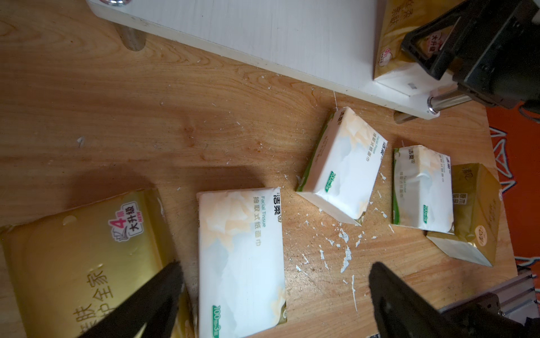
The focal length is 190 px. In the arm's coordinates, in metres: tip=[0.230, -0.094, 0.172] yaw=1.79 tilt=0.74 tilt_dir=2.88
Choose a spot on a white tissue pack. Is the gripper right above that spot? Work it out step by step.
White tissue pack: at (242, 306)
Going straight down, the gripper lands at: (233, 236)
Error right in the image ~ 0.012 m
Error up in the image ~ -0.062 m
Image right, in the arm's axes = (cos(yaw), sin(yaw)) = (cos(1.79), sin(1.79)) = (-0.217, 0.976)
Image up, in the arm's axes = (-sin(yaw), cos(yaw)) = (-0.976, -0.217)
Move = error right * image right + error up * image up = 0.012 * (-0.217, 0.976) + (-0.062) * (-0.976, -0.217) = (0.058, 0.025) m
Goal = tip + move = (0.230, -0.094) + (0.058, 0.025) = (0.288, -0.069) m
Length of the move = sqrt(0.058**2 + 0.025**2) = 0.063 m
Lined up (within 0.02 m)? 0.063 >= 0.02, so no
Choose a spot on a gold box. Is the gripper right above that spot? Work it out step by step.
Gold box: at (83, 256)
Going straight down, the gripper lands at: (233, 236)
Error right in the image ~ -0.106 m
Error up in the image ~ -0.002 m
Image right, in the arm's axes = (cos(yaw), sin(yaw)) = (cos(1.79), sin(1.79)) = (-0.217, 0.976)
Image up, in the arm's axes = (-sin(yaw), cos(yaw)) = (-0.976, -0.217)
Move = error right * image right + error up * image up = -0.106 * (-0.217, 0.976) + (-0.002) * (-0.976, -0.217) = (0.025, -0.103) m
Goal = tip + move = (0.230, -0.094) + (0.025, -0.103) = (0.255, -0.197) m
Length of the move = sqrt(0.025**2 + (-0.103)**2) = 0.106 m
Lined up (within 0.02 m)? 0.106 >= 0.02, so no
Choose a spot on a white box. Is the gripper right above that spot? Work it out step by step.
White box: at (422, 175)
Going straight down, the gripper lands at: (233, 236)
Error right in the image ~ 0.308 m
Error up in the image ~ 0.068 m
Image right, in the arm's axes = (cos(yaw), sin(yaw)) = (cos(1.79), sin(1.79)) = (-0.217, 0.976)
Image up, in the arm's axes = (-sin(yaw), cos(yaw)) = (-0.976, -0.217)
Move = error right * image right + error up * image up = 0.308 * (-0.217, 0.976) + 0.068 * (-0.976, -0.217) = (-0.133, 0.286) m
Goal = tip + move = (0.230, -0.094) + (-0.133, 0.286) = (0.097, 0.192) m
Length of the move = sqrt((-0.133)**2 + 0.286**2) = 0.315 m
Lined up (within 0.02 m)? 0.315 >= 0.02, so no
